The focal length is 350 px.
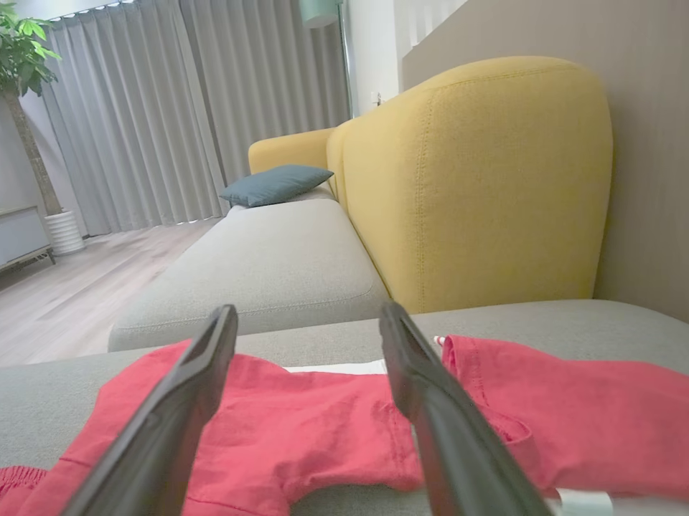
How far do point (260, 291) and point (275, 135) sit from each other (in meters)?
3.28

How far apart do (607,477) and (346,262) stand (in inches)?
23.79

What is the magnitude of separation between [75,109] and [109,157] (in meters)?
0.54

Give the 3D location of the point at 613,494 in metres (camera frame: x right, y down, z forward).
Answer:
(0.151, 0.133, 0.199)

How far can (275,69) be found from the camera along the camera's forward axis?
11.339ft

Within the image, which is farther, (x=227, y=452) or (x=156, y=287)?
(x=156, y=287)

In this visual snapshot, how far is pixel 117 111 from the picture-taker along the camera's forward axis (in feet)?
11.03

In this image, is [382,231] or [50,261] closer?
[382,231]

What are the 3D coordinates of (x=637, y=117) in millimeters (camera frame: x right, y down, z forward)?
(402, -193, 534)

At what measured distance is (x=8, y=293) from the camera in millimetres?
2030

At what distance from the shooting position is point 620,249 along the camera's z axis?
1.906 feet

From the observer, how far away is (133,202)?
11.866 ft

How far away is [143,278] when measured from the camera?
1978 millimetres

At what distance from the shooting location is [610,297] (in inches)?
23.65

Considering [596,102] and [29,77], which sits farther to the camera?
[29,77]

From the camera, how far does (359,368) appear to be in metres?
0.35

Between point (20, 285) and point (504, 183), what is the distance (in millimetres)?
2953
